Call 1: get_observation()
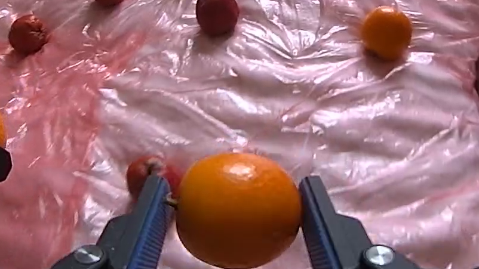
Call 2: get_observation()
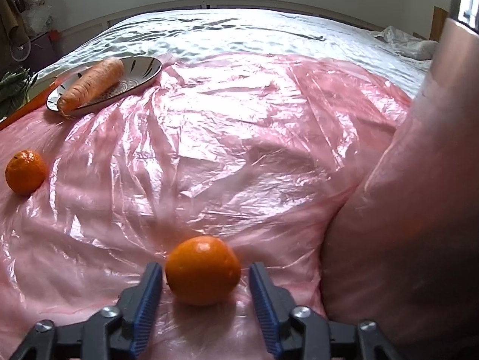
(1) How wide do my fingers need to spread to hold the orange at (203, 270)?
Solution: 3.6 cm
